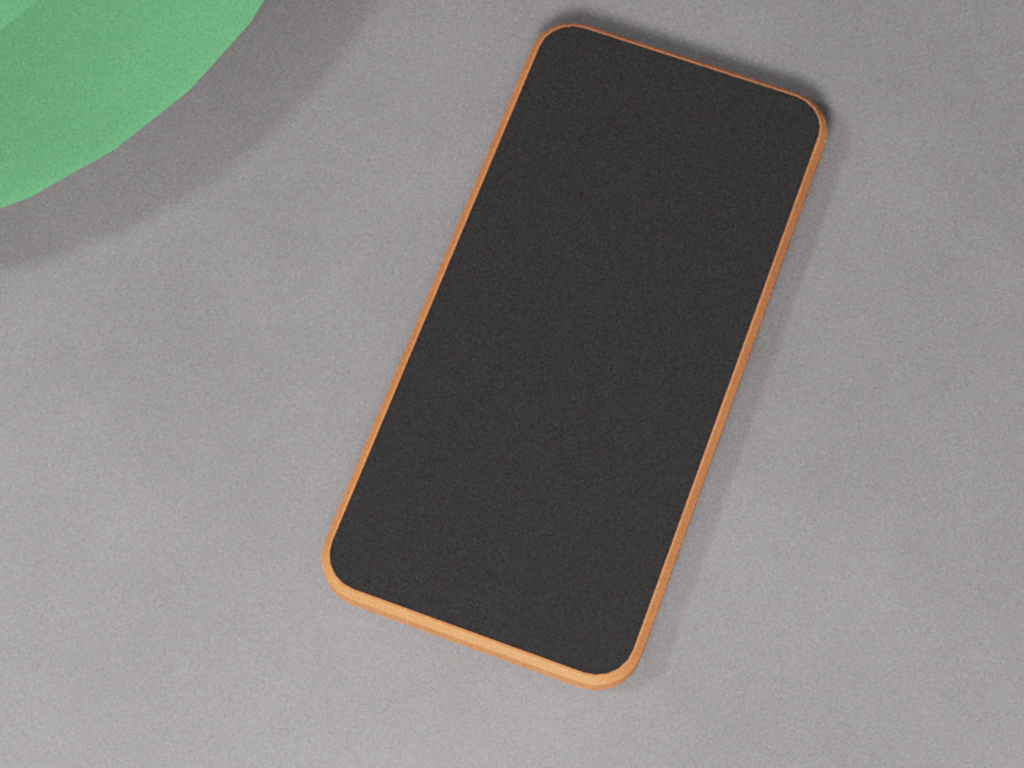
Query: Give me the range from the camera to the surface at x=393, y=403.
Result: 507 mm
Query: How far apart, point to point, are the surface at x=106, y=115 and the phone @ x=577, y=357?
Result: 125 mm
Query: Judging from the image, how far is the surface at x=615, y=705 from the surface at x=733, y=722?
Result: 26 mm
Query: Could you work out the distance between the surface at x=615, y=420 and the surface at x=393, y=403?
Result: 51 mm
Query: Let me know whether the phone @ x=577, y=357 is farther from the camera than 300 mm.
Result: yes
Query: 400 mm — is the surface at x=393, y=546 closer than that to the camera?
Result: no
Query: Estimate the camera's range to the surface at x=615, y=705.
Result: 489 mm
